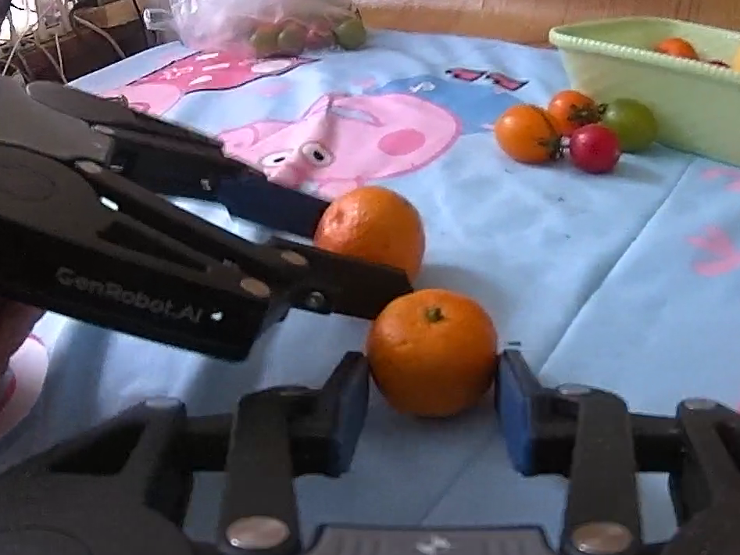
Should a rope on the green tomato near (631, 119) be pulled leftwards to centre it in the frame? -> yes
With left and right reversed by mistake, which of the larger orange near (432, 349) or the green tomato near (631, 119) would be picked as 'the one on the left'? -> the green tomato
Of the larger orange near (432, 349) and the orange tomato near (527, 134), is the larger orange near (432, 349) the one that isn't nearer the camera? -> no
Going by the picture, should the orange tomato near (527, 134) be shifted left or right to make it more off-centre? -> right
